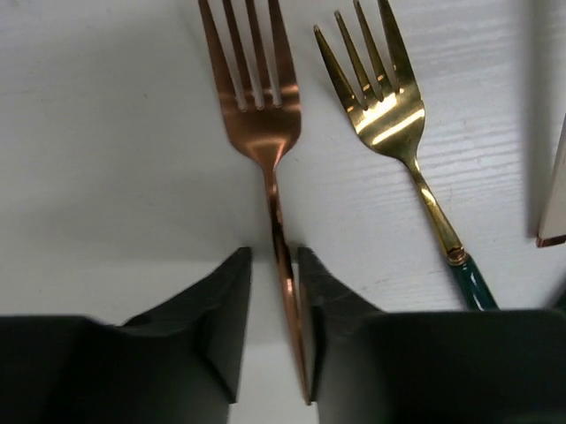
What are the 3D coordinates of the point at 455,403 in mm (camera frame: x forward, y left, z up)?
(30, -15, -16)

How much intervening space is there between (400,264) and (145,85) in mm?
122

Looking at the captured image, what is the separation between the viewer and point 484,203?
0.444 ft

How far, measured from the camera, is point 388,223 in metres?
0.140

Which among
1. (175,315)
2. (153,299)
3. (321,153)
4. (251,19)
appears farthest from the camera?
(153,299)

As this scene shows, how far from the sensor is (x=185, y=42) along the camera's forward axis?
10.7 cm

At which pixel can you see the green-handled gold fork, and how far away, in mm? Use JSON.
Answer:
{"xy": [380, 106], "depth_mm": 113}

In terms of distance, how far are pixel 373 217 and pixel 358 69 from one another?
58mm

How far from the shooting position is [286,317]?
0.163 metres

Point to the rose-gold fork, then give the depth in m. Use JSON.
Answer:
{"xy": [263, 132], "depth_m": 0.119}

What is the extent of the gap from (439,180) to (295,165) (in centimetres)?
5.5

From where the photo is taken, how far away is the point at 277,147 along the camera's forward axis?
4.78 inches

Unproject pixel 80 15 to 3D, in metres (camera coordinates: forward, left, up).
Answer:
(0.103, 0.062, 0.061)

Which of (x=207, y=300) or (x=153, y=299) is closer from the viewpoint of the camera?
(x=207, y=300)

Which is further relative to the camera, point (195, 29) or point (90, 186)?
point (90, 186)

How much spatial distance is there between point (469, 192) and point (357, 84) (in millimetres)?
62

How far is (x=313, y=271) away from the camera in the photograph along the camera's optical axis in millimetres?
110

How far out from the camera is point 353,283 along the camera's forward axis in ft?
0.517

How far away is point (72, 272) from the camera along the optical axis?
15.5 centimetres
